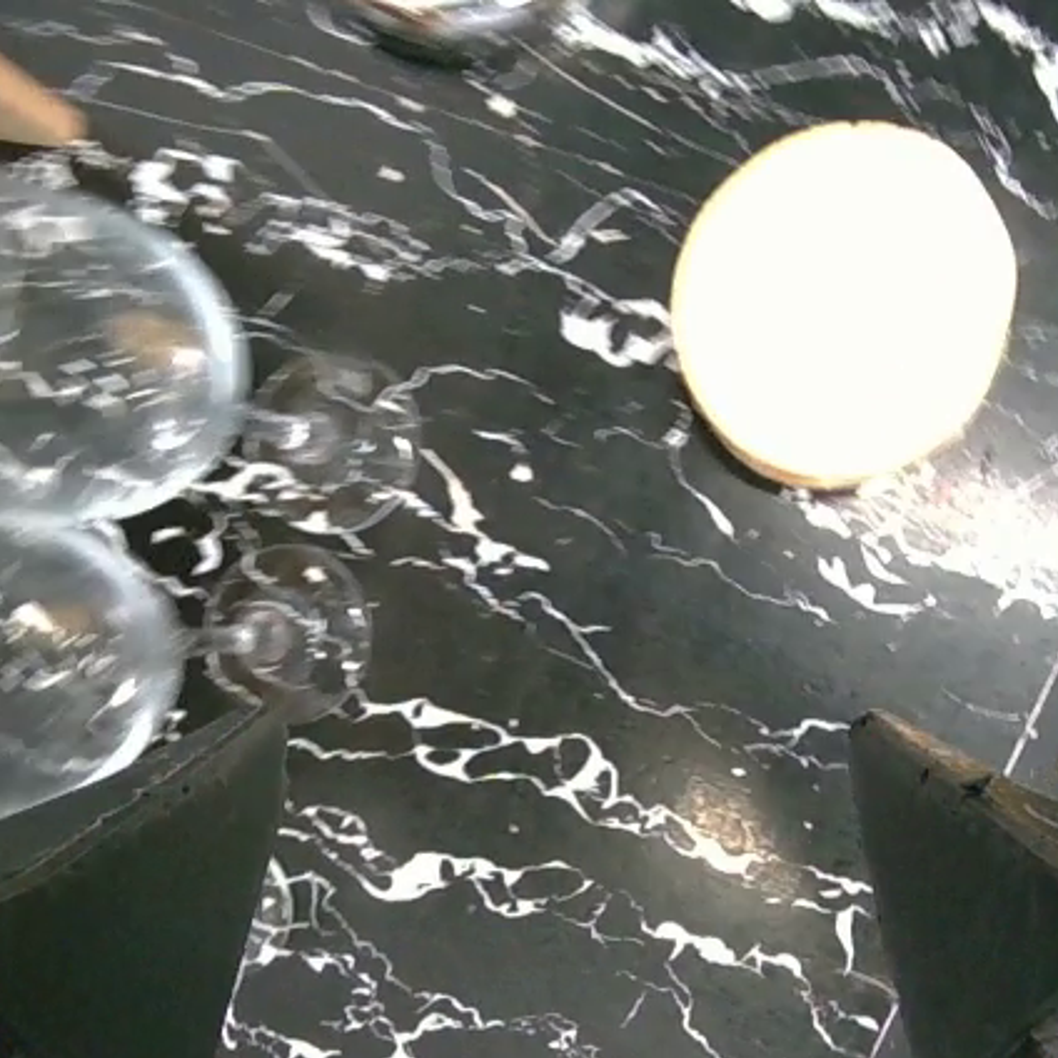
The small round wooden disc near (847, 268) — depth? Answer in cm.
29.1
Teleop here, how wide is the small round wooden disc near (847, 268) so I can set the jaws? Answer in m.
0.101
